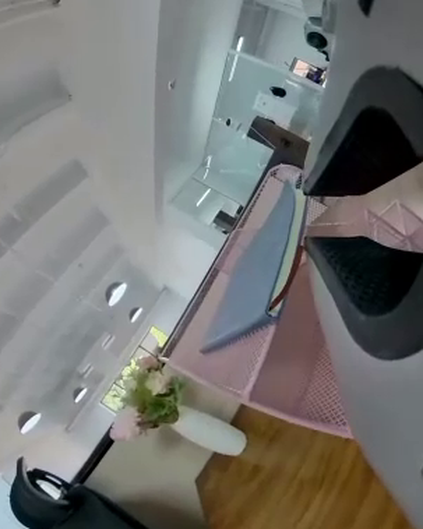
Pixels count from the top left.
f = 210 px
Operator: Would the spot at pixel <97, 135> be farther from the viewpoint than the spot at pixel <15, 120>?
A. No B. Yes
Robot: B. Yes
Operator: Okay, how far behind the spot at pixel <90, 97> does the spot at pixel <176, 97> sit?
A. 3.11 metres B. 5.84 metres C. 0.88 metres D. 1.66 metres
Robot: C. 0.88 metres
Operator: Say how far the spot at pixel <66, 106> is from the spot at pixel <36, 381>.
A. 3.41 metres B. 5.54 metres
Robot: B. 5.54 metres
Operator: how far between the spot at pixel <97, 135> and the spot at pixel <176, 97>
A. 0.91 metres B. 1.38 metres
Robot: B. 1.38 metres
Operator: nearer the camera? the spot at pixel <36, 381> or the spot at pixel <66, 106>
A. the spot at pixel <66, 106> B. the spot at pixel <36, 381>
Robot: A. the spot at pixel <66, 106>
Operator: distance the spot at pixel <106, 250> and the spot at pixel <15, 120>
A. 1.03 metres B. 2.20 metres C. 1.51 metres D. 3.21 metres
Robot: D. 3.21 metres
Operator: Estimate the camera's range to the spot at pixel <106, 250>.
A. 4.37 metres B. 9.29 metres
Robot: A. 4.37 metres
